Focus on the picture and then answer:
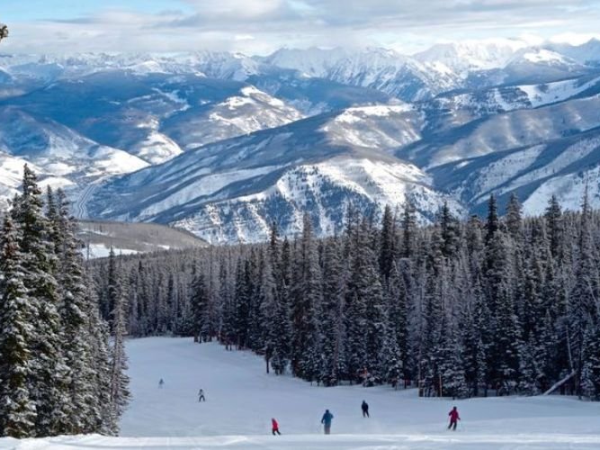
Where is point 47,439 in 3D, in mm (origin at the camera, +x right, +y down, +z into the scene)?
(-9342, 7930, 33257)

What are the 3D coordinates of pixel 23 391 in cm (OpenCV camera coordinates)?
(-1131, 684, 3687)

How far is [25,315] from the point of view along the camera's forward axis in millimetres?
37216

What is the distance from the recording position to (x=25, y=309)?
36.7 meters

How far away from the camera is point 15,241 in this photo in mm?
37283

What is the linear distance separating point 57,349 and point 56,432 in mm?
3714

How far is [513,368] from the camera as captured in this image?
7787cm

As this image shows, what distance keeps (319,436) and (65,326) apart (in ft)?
45.1

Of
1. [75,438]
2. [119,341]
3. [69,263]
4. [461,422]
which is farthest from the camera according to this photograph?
[119,341]

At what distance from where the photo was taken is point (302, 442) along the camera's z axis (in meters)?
36.9

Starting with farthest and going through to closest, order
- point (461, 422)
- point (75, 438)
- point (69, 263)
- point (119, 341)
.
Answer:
point (119, 341)
point (461, 422)
point (69, 263)
point (75, 438)

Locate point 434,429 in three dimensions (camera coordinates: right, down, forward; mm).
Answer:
(8214, 12455, 54510)

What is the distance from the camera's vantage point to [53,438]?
112 feet

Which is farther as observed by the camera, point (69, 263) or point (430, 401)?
point (430, 401)

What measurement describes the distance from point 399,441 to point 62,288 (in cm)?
1865

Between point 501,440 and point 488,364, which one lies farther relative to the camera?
point 488,364

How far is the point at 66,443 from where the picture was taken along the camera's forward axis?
33.3 m

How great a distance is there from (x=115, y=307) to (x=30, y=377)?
3244 centimetres

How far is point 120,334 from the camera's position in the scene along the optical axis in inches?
2762

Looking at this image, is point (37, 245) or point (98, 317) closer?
point (37, 245)

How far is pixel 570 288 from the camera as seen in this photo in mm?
78628

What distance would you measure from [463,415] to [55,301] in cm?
3407

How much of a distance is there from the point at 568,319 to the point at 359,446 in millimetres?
45323
